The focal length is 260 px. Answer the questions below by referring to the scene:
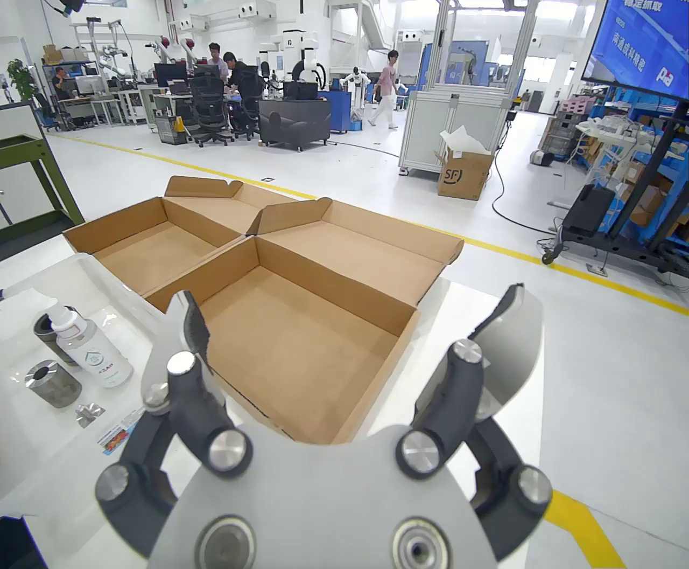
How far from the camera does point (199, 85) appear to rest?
366.5 centimetres

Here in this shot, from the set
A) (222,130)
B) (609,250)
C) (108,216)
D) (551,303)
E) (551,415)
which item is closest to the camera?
(108,216)

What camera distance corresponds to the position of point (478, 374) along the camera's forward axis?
0.252 ft

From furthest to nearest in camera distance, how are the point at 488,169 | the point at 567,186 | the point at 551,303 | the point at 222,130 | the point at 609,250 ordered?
1. the point at 222,130
2. the point at 567,186
3. the point at 488,169
4. the point at 609,250
5. the point at 551,303

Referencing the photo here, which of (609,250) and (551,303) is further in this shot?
(609,250)

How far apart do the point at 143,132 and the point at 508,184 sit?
233.87 inches

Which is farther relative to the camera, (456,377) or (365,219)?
(365,219)

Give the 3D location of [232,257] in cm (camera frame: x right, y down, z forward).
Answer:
(-18.4, -2.2, 45.4)

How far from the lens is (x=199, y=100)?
12.215 ft

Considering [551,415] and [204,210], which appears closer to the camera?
[204,210]

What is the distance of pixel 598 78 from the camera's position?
1.079 meters

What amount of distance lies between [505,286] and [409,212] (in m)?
1.003

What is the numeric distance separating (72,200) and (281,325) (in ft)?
3.358

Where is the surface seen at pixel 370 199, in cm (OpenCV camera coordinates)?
(31.1, -65.6, 236.4)

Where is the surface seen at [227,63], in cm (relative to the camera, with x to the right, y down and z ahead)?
(-160.6, -306.7, 370.1)

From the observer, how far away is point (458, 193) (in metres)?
2.378

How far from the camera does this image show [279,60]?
366.1 centimetres

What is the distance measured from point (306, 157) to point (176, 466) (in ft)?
11.921

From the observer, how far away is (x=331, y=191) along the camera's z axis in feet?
8.167

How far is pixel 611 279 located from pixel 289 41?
4255mm

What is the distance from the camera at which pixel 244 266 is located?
0.483 m

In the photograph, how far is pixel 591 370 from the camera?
3.222 ft

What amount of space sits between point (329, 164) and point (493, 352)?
134.83 inches
